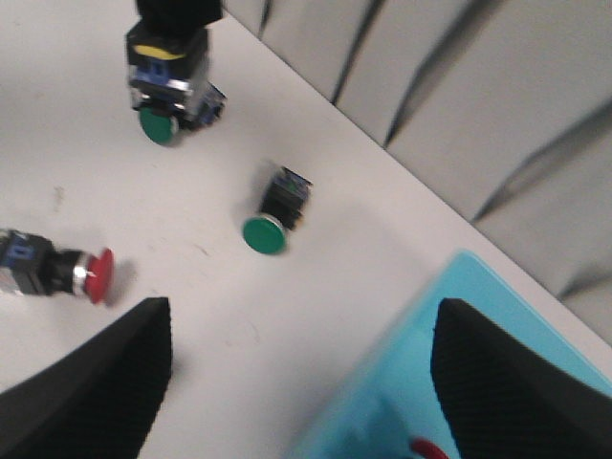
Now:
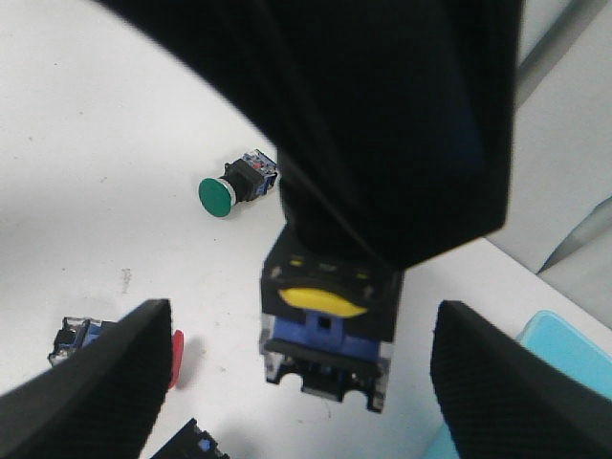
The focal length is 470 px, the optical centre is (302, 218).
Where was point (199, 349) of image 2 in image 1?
[131, 271]
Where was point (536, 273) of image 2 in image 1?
[470, 220]
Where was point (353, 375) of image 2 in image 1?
moved
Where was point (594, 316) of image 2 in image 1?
[519, 265]
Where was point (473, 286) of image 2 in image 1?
[410, 230]
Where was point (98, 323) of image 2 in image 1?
[23, 235]
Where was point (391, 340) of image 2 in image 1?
moved
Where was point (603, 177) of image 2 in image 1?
[537, 129]
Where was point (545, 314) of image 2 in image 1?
[462, 251]
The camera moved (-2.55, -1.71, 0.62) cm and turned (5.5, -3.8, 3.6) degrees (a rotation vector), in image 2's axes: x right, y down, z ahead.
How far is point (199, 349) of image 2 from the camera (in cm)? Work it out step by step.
Match in image 1: (131, 271)
Lens distortion: small
Corrected for the turn = (131, 271) rotated by (-5.5, 3.8, -3.6) degrees = (168, 325)
Shift in x = 168 - 199 = -31 px
Pixels from centre = 168 - 302 = -134 px
Depth = (focal length * move right - pixels from centre * move ahead) / shift = (470 * (-2.55) - (-134) * 0.62) / (-31) = (-1198.5 - (-83.08)) / (-31) = -1115.42 / (-31) = 36.0 cm
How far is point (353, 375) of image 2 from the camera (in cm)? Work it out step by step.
Match in image 1: it moved, so can't triangulate
Estimated depth ≈ 12.2 cm
